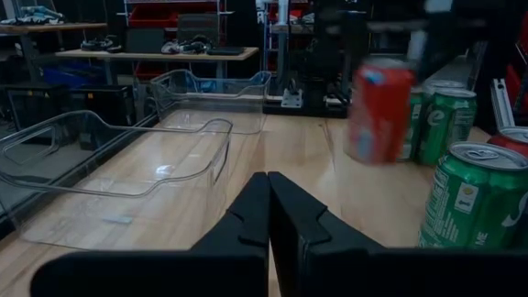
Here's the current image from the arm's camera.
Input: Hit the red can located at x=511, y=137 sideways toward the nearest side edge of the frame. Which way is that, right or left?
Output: Right
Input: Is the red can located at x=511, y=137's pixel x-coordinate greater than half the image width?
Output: Yes
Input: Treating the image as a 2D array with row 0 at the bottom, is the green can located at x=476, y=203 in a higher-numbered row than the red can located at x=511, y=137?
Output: No
